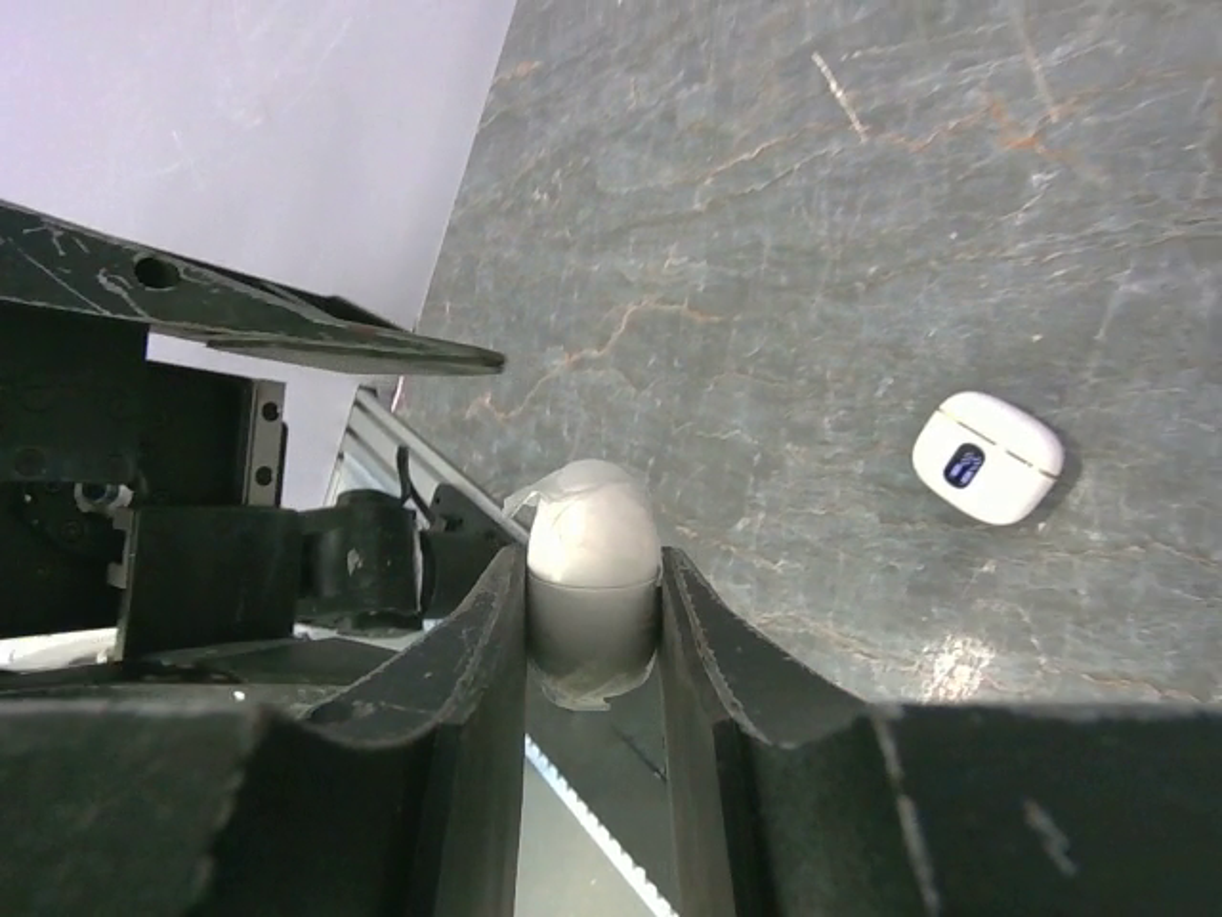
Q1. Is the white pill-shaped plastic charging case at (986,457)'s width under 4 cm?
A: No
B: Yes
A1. A

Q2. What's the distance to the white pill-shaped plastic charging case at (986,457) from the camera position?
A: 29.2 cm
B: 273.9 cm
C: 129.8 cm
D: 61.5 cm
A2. A

